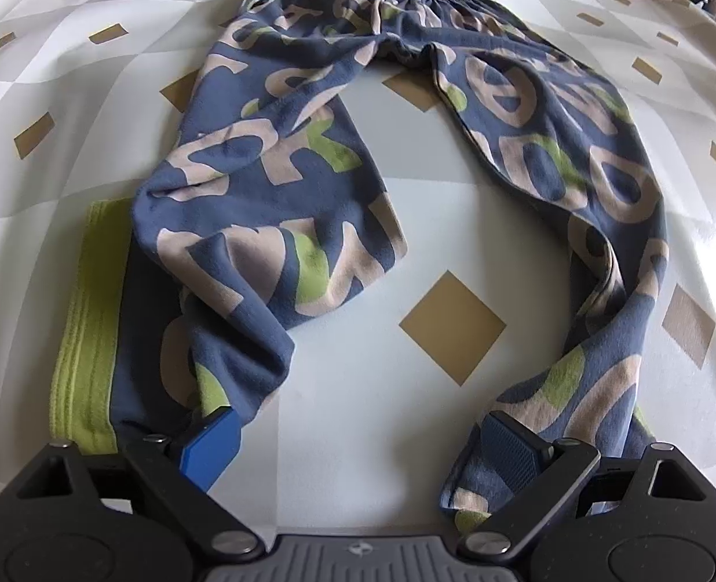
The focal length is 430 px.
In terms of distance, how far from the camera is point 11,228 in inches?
9.53

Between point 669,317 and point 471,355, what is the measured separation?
14.8 cm

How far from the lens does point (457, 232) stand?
9.39 inches

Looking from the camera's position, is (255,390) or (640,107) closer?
(255,390)

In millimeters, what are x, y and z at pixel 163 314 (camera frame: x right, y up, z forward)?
(-96, -11, 197)

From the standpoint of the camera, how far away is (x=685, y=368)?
0.687 feet

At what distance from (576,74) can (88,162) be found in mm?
438

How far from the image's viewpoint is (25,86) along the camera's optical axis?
322 millimetres

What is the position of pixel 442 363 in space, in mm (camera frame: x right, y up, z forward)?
(40, -34, 203)

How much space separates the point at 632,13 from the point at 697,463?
2.763 ft

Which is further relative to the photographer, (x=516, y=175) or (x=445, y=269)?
(x=516, y=175)

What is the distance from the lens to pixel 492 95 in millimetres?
297

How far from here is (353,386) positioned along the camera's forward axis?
0.638 ft

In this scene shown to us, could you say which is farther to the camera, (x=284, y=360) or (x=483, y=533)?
(x=284, y=360)

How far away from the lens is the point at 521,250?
9.34 inches

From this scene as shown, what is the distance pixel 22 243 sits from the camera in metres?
0.230

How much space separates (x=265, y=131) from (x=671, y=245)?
291 millimetres

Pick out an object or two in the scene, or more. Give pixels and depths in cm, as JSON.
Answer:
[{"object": "blue trousers", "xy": [270, 189], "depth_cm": 24.1}, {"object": "table", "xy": [472, 200], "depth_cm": 25.0}]
